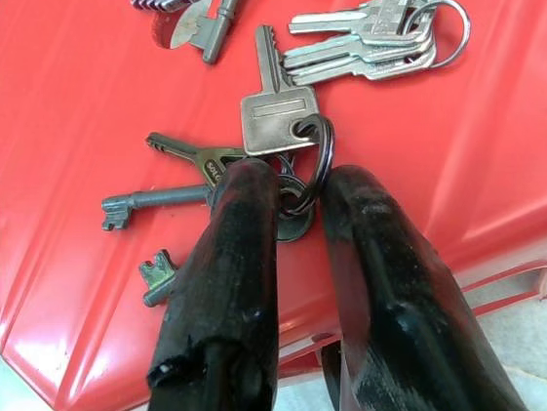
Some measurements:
Depth reading at point (147, 31) in inches? Round it.
The estimated depth of point (147, 31) from the camera is 6 inches.
What's the distance to point (40, 151) from the camera position in inches? Round it.
From where the picture was taken, point (40, 151) is about 7 inches away.
Are the camera and point (467, 0) separated by more than 2 inches? Return a boolean.
true
How far does point (176, 228) lie from the point of view of this shot in inches? Round it.
The range from the camera to point (176, 228) is 5 inches.
What distance is point (220, 143) from the camera at in inches? Round it.
In this image, the depth of point (220, 143) is roughly 5 inches.
